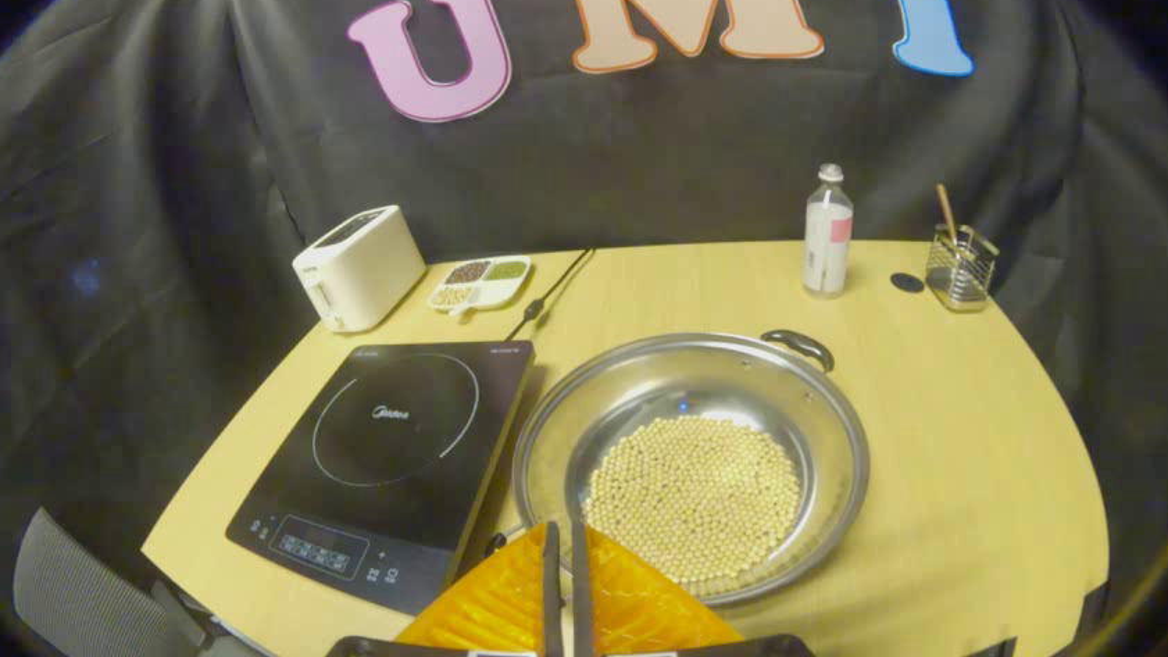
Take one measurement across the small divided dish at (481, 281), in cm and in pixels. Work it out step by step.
Physical span ~ 15.7 cm
Opposite edges: (432, 294), (527, 278)
Span in the image = sqrt((527 - 432)**2 + (294 - 278)**2) = 96 px
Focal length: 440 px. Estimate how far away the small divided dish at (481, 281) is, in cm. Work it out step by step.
Distance from the camera = focal length * physical span / span in the image = 440 * 15.7 / 96 = 72.0 cm
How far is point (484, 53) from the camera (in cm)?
51.8
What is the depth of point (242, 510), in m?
0.330
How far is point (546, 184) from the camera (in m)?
0.675
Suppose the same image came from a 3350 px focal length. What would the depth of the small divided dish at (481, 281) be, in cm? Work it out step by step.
Distance from the camera = focal length * physical span / span in the image = 3350 * 15.7 / 96 = 547.9 cm
